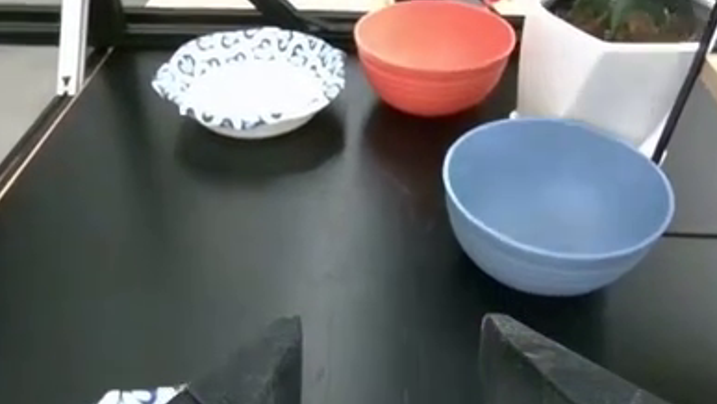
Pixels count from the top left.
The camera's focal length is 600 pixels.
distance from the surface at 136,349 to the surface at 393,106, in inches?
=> 13.0in.
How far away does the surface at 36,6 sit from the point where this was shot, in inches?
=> 30.9in.
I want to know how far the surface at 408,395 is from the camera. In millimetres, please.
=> 357mm.
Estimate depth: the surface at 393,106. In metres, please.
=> 0.589m.
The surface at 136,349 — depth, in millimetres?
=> 385mm.
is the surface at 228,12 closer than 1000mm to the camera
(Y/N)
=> Y.
